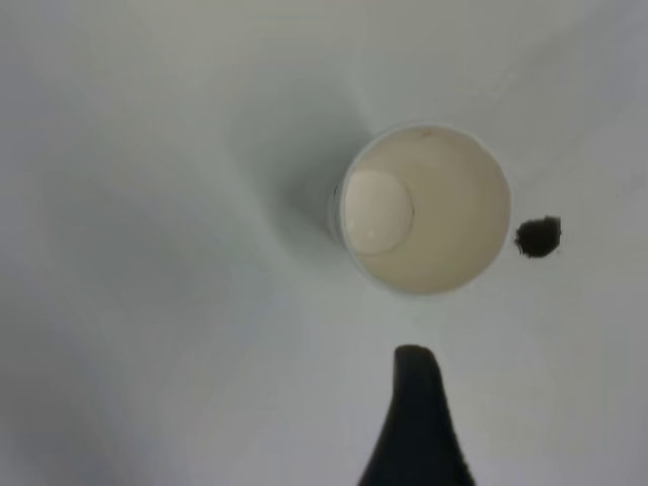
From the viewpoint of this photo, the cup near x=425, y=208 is 40.1 centimeters away.
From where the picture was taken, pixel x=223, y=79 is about 40.5 centimeters away.
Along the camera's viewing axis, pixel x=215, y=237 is 40.8 centimeters out.
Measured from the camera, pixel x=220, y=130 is 40.6 centimeters away.
